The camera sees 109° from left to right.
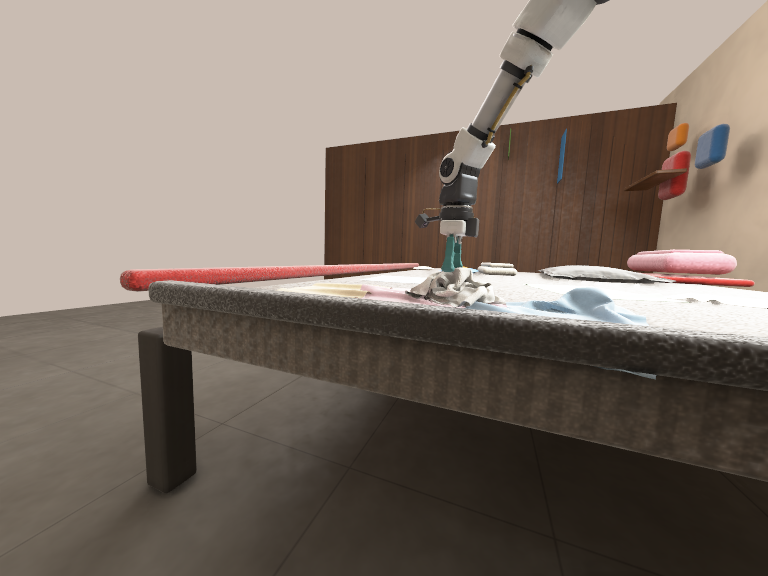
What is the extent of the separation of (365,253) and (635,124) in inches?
155.07

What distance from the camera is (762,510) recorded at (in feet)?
2.269

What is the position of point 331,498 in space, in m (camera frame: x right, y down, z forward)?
(-0.129, 0.517, 0.682)

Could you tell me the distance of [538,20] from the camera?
15.09 inches

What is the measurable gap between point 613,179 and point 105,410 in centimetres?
497.8

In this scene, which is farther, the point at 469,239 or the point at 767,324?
the point at 469,239

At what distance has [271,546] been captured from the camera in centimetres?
56.6

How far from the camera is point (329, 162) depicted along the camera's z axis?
4946mm

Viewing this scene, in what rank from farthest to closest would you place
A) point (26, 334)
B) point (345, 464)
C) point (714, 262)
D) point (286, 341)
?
point (26, 334)
point (714, 262)
point (345, 464)
point (286, 341)

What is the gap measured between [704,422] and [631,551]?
0.572 metres

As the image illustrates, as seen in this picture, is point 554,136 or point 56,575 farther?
point 554,136

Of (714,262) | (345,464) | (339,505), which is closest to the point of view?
(339,505)

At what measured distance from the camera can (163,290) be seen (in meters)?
0.486

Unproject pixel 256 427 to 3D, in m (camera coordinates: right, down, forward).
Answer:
(-0.436, 0.477, 0.949)

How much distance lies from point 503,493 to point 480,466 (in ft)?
0.314

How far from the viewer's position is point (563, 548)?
0.582 m

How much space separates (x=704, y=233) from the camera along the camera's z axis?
2.642 meters

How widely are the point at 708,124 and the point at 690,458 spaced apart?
4.144 meters

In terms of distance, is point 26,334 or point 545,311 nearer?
point 545,311

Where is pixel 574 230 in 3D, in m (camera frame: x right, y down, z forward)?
(2.538, -0.766, 3.698)

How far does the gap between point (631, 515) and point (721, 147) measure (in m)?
3.075

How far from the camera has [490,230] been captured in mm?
4076

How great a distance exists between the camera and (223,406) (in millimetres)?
1071
